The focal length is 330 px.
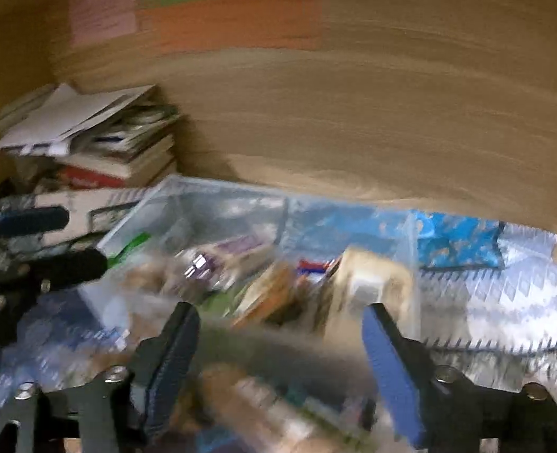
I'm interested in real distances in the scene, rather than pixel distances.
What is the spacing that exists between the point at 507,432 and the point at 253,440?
0.437ft

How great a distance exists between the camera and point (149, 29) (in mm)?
333

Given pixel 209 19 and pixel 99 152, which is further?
pixel 99 152

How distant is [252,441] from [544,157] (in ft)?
1.189

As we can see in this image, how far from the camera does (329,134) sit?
0.343 meters

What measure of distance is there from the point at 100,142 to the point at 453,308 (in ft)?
1.350

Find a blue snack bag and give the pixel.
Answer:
[458, 240]

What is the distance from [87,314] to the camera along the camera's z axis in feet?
0.900

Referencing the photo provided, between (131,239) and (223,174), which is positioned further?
(223,174)

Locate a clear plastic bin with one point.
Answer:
[161,203]

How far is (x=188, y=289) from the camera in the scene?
242 millimetres

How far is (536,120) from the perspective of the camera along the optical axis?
0.238m

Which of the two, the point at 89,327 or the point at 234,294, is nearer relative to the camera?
the point at 234,294

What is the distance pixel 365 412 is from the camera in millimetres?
204

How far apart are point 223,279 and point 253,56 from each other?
0.237 meters

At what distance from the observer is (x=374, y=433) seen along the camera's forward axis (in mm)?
188

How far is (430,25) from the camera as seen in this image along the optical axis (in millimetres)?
235

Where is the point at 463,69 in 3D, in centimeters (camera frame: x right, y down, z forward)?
(17.4, -14.9, 24.7)

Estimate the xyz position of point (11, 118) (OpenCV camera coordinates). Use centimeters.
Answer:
(-42.0, -17.1, 36.5)

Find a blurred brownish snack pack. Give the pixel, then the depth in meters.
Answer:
(288, 431), 0.149 meters
